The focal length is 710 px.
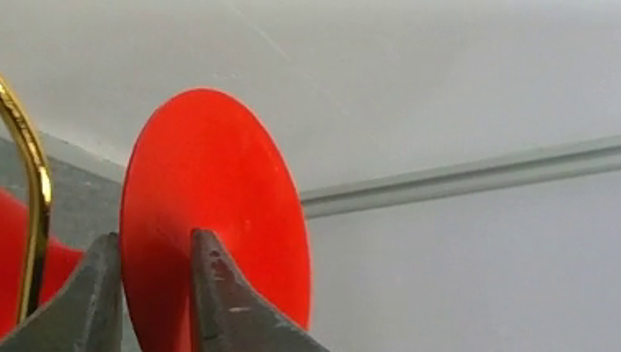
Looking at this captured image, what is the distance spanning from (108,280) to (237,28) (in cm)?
40.0

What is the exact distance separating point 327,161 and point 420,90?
18.2 centimetres

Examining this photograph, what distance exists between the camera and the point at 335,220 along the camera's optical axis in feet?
2.97

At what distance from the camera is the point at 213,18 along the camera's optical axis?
0.47m

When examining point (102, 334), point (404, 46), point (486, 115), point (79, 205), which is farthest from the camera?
point (486, 115)

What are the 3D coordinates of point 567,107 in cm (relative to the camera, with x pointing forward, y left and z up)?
(69.8, -22.9, 6.3)

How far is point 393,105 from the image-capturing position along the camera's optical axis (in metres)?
0.65

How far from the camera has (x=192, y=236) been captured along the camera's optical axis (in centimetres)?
13.8

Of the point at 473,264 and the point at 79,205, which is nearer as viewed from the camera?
the point at 79,205

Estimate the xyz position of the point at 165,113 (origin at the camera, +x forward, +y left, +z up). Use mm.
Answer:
(144, 30, 13)

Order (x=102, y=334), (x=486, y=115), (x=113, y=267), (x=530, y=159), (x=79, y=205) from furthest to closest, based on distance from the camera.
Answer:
(x=530, y=159), (x=486, y=115), (x=79, y=205), (x=113, y=267), (x=102, y=334)

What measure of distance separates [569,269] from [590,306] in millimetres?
41

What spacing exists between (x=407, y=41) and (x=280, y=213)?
39.0 cm

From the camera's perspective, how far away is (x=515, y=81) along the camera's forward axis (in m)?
0.63

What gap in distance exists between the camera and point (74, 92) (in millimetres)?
555

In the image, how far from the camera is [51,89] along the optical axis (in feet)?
1.79

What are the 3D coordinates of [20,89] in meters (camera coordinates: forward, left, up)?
(0.539, 0.234, 0.070)

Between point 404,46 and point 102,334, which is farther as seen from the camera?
point 404,46

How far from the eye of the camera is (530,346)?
79.2cm

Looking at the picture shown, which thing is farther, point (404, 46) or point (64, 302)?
point (404, 46)

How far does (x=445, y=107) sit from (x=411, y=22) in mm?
171

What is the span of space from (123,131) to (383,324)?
392 millimetres

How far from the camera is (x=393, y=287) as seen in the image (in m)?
0.86
